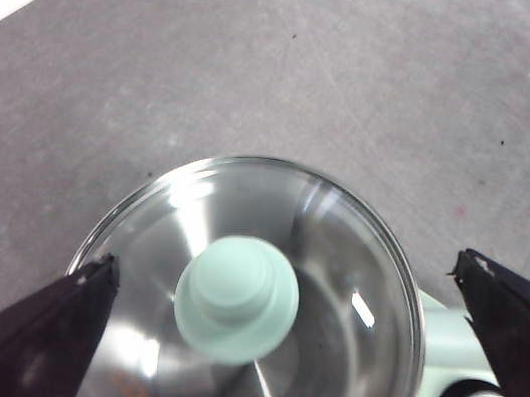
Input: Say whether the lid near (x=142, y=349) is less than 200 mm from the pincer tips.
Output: yes
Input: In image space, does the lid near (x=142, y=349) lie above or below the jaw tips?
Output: below
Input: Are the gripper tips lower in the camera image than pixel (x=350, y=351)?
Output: no
